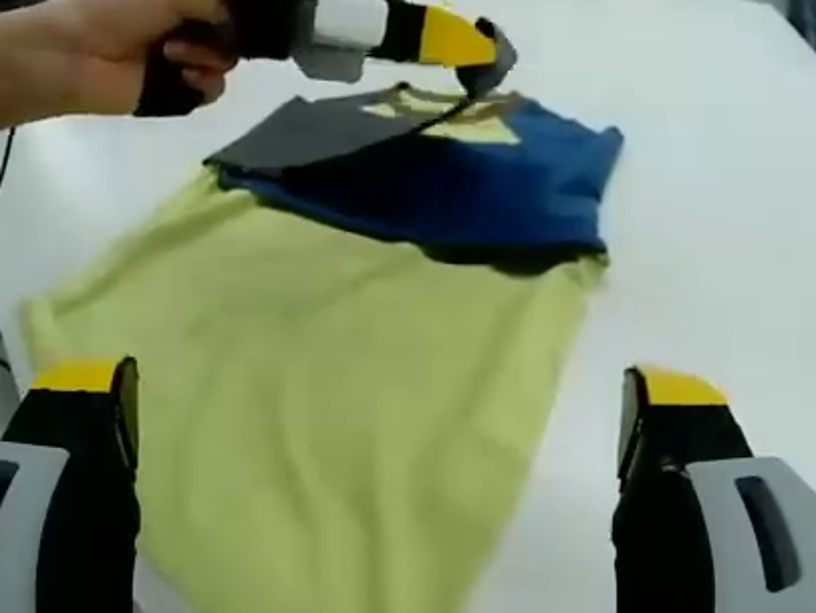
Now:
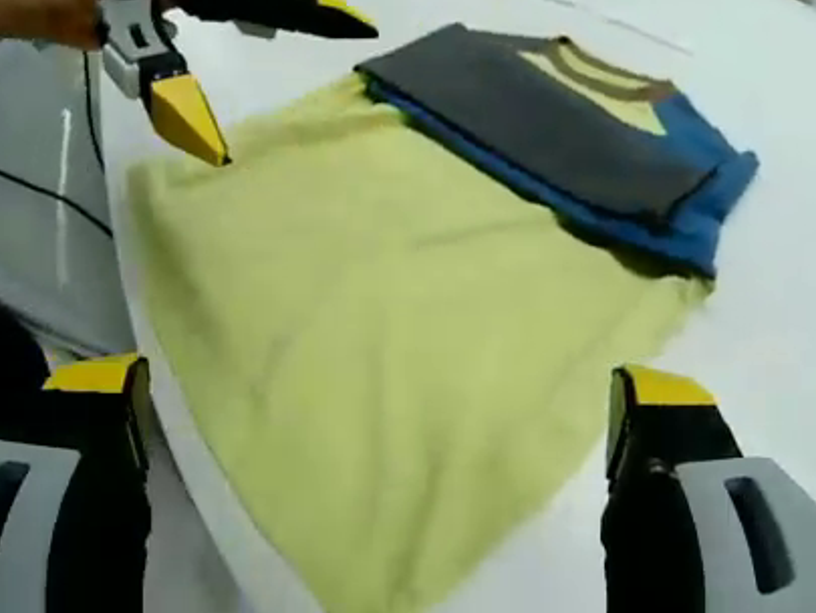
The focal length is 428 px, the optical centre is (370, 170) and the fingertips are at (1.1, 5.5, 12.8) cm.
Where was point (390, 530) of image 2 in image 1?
[347, 595]
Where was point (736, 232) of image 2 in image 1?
[617, 208]
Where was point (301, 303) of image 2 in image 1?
[196, 395]
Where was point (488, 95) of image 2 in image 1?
[336, 155]
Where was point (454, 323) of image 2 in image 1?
[346, 377]
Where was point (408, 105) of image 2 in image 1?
[259, 185]
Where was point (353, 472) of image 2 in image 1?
[288, 546]
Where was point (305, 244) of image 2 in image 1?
[186, 341]
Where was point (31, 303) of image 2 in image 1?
out of view
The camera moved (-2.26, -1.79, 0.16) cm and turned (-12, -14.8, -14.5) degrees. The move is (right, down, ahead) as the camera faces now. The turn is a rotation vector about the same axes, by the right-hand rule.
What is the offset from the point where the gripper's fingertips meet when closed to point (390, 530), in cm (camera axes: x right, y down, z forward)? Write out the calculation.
Same point in image 1: (347, 595)
Lens distortion: too large to triangulate
Estimated depth ≈ 12.8 cm
Right of the camera ≈ 0.8 cm
Down from the camera ≈ 14.6 cm
Offset = (right, down, depth) - fingertips = (0.8, 14.6, 12.8) - (1.1, 5.5, 12.8) = (-0.3, 9.1, 0.0) cm
Between the fingers? no
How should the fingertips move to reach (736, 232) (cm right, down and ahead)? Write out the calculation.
Same point in image 1: (617, 208)
Lens distortion: too large to triangulate
Estimated depth ≈ 20.3 cm
Right of the camera ≈ 24.1 cm
Down from the camera ≈ 4.1 cm
Offset = (right, down, depth) - fingertips = (24.1, 4.1, 20.3) - (1.1, 5.5, 12.8) = (23.0, -1.4, 7.5) cm
Between the fingers? no
